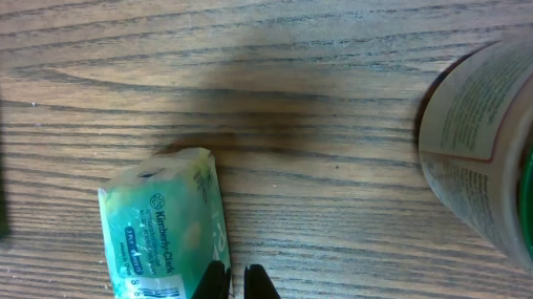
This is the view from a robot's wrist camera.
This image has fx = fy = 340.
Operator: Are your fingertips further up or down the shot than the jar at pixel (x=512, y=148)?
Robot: In the shot, the fingertips appear further down.
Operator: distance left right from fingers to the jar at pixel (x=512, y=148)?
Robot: Maybe 5.6 cm to the right.
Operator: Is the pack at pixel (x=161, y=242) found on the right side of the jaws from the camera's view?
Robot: Nope.
